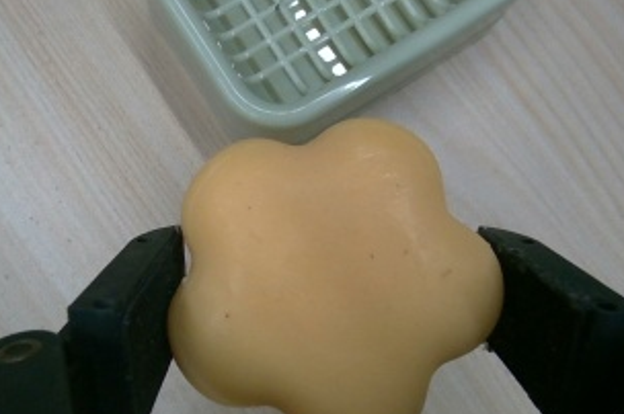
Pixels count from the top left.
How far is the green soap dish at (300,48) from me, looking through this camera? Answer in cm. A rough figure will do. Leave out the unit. 15
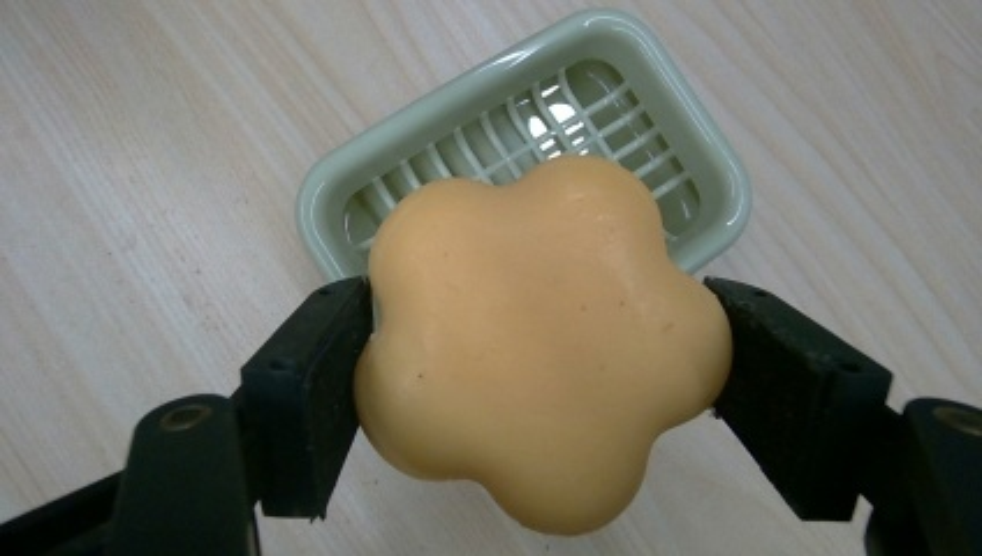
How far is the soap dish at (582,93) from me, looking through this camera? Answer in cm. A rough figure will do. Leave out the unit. 17
